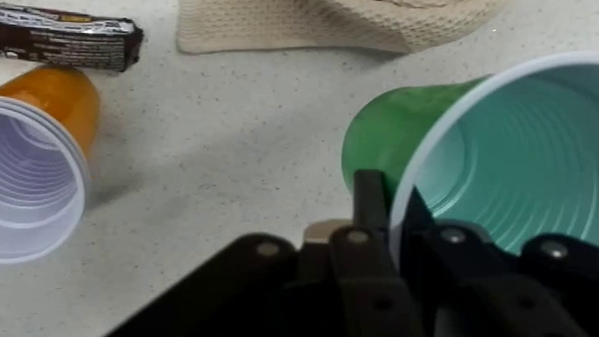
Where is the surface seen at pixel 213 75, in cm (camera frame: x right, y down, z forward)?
(-6.1, -6.6, 42.9)

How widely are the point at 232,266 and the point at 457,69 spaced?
0.366 meters

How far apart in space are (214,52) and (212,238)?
152 millimetres

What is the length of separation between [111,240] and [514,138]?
0.337 metres

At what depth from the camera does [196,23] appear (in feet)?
1.340

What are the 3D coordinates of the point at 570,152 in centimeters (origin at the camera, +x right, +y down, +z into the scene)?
(9.4, -0.6, 21.9)

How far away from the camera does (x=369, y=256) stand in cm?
12.2

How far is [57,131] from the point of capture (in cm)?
31.1

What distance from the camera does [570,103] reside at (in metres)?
0.210

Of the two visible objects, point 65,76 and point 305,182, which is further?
point 305,182

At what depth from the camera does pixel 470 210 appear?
0.897ft

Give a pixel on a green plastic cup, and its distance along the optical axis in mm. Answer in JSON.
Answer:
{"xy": [555, 161], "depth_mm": 228}

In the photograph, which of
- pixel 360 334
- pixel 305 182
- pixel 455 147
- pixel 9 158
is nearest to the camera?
pixel 360 334

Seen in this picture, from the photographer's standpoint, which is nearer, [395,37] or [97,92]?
[395,37]

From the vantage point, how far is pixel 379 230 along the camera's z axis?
133mm

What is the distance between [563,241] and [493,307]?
3.4 cm

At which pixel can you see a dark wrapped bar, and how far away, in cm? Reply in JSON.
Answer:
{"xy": [38, 37], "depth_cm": 38.8}

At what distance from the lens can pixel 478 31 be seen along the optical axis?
17.24 inches

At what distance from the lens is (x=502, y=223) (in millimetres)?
253
